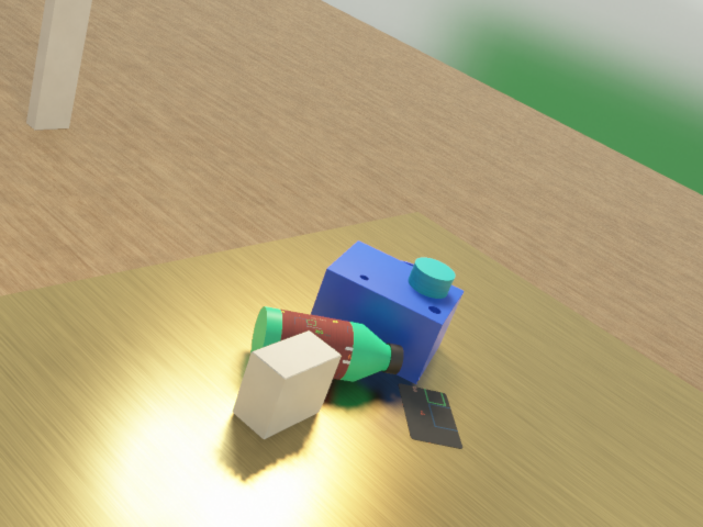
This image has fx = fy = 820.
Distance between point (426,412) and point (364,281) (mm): 147
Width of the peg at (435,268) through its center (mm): 46
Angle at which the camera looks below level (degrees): 26
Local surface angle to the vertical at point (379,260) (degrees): 90
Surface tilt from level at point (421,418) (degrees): 0
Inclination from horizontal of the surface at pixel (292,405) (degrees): 90
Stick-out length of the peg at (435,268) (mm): 23
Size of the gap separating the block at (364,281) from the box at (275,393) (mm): 108
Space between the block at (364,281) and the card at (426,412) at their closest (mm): 6
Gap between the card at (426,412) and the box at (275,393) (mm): 89
